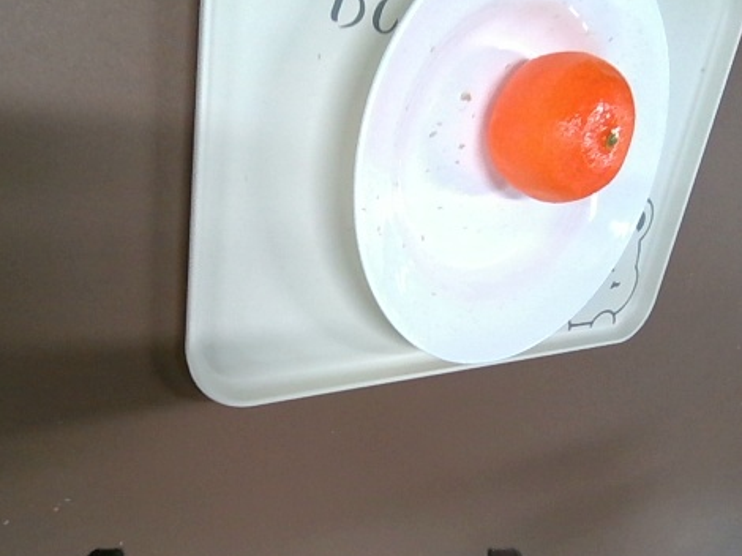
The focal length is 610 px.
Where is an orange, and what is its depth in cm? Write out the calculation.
Location: (564, 109)
Edge pixels: (561, 52), (561, 201)
Apparent size = 201 − 52 = 149 px
True size ≈ 7.4 cm
Depth = focal length × true size ÷ apparent size = 610 × 7.4 ÷ 149 = 30.3 cm
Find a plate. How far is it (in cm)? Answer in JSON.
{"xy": [475, 267], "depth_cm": 37.3}
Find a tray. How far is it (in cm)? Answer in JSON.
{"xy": [286, 323], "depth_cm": 32.3}
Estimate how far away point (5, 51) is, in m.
0.216
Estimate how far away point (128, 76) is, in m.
0.241
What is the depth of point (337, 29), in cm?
28.0
